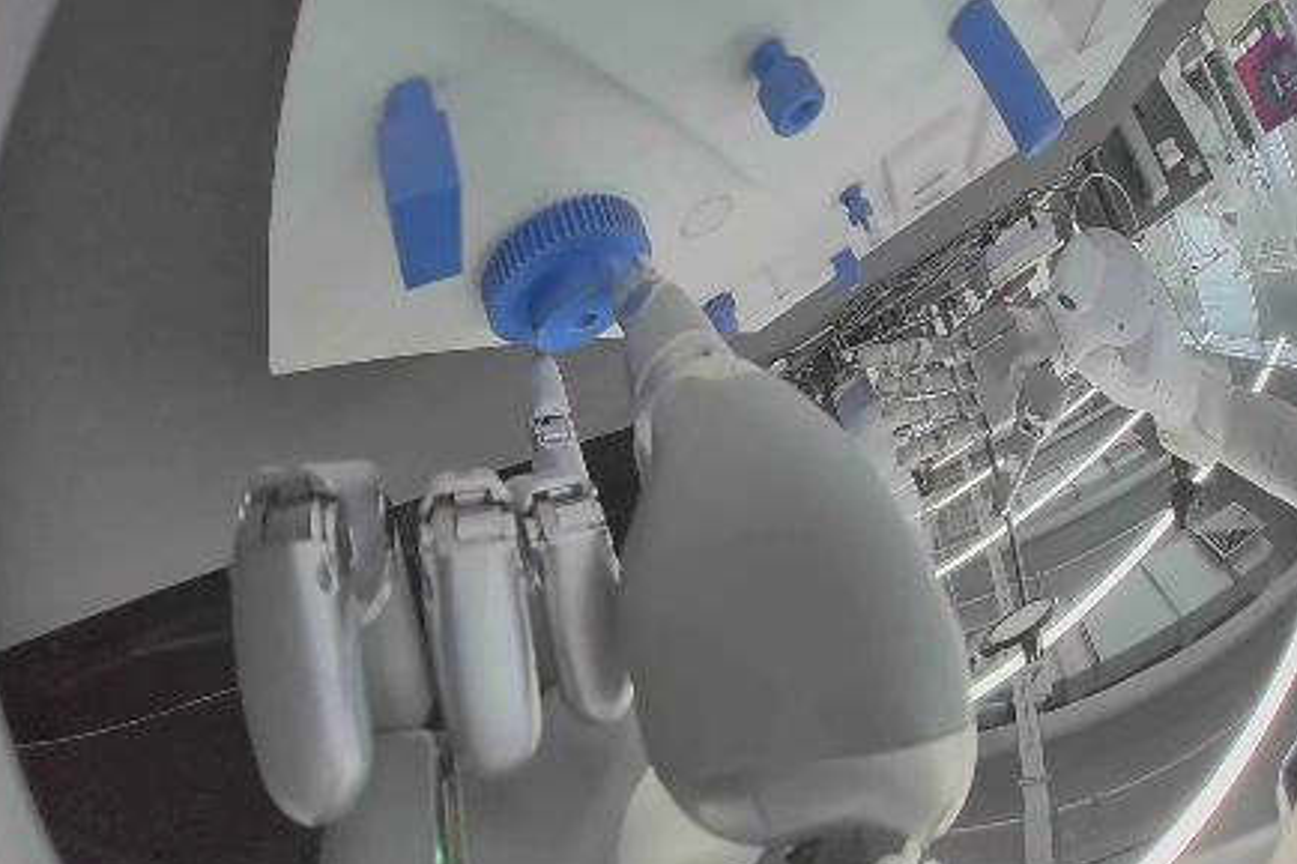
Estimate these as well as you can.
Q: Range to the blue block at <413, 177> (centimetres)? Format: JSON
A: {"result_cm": 5.2}
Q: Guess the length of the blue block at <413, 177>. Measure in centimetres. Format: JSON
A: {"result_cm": 3.2}
